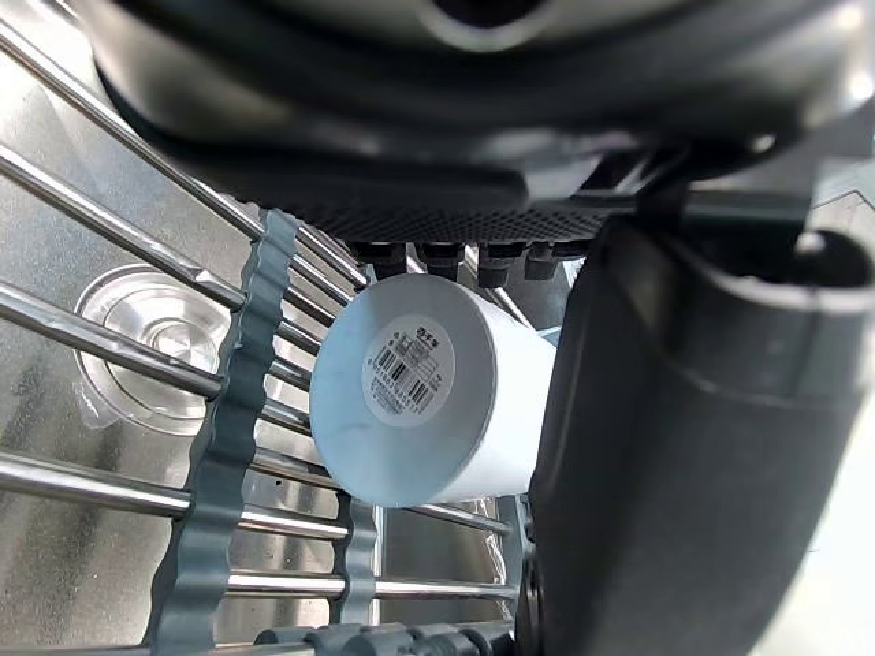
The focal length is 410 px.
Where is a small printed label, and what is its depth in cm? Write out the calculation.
Position in the image: (408, 368)
Edge pixels: (390, 424), (426, 317)
Size in the image = sqrt((426 - 390)^2 + (424 - 317)^2) = 113 px
Physical size: about 3.0 cm
Distance from the camera = focal length * physical size / size in the image = 410 * 3.0 / 113 = 10.9 cm
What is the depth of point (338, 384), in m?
0.12
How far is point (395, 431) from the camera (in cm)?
10.6
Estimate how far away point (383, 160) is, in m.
0.05
